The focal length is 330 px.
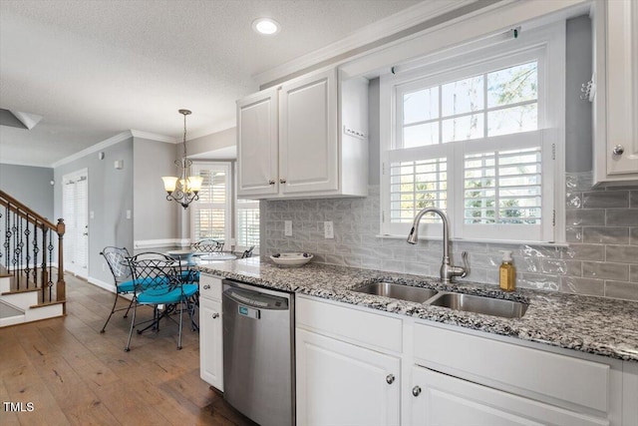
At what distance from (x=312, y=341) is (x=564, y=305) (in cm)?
111

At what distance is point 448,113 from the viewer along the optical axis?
76.3 inches

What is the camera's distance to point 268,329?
70.4 inches

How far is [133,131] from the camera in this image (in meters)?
4.70

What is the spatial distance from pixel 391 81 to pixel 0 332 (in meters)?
4.62

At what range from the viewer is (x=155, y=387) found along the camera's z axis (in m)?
2.36

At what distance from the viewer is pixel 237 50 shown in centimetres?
238

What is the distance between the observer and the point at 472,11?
66.3 inches

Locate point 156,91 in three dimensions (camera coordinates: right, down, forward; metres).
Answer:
(-1.58, -1.18, 3.19)

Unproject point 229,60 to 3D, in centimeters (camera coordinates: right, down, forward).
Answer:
(-69, -118, 254)

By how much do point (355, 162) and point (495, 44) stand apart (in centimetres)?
98

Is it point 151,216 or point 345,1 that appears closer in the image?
point 345,1

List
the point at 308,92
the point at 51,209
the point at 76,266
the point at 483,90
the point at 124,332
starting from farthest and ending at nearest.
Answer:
the point at 51,209 > the point at 76,266 > the point at 124,332 > the point at 308,92 > the point at 483,90

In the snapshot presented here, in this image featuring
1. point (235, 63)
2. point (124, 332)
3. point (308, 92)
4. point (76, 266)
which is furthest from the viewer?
point (76, 266)

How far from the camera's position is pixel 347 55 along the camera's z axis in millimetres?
2242

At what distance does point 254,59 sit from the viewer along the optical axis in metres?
2.52

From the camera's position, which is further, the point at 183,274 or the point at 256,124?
the point at 183,274

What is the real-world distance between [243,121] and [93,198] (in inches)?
189

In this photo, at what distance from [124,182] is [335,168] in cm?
425

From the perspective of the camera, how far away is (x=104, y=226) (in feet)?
18.1

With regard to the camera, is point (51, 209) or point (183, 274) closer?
point (183, 274)

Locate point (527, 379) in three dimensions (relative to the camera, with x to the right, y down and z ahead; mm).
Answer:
(675, 538, 1063)

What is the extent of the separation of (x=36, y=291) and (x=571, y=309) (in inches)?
203
